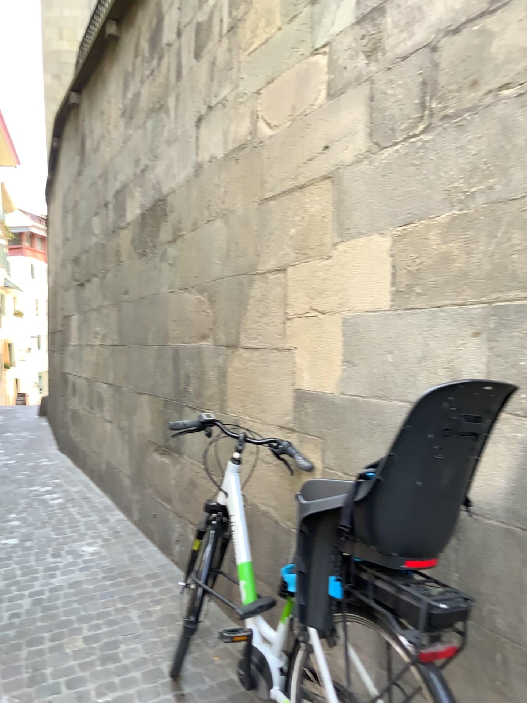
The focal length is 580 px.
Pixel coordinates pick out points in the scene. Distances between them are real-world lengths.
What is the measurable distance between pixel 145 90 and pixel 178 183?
1248 mm

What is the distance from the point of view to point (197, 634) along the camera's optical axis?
8.92ft

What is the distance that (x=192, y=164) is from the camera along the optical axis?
3.44 m

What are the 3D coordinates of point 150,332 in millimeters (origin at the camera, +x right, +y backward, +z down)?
(-799, -4090, -121)

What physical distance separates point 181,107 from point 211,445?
2076 millimetres

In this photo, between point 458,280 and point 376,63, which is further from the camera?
point 376,63

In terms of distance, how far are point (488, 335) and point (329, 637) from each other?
946 millimetres

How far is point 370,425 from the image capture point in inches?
79.4

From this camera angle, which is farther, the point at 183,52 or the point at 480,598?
the point at 183,52

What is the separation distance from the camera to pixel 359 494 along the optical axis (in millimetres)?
1426

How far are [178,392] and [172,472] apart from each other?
50 cm

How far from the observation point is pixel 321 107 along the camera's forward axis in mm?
2287

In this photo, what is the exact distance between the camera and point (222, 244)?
3074 mm

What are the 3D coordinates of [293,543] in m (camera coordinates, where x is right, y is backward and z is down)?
(0.12, -2.43, 0.81)

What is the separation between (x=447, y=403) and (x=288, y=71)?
5.88ft

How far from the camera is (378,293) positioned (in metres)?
1.99

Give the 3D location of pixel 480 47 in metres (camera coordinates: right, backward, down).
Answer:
(0.60, -1.63, -0.85)

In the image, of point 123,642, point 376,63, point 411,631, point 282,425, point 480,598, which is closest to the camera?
point 411,631

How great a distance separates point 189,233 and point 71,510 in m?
2.70

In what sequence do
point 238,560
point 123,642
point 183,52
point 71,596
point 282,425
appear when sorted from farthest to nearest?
point 183,52 > point 71,596 > point 123,642 > point 282,425 > point 238,560

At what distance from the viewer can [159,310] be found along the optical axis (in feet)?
13.0

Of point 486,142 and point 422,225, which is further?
point 422,225

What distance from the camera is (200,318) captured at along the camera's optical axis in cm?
327
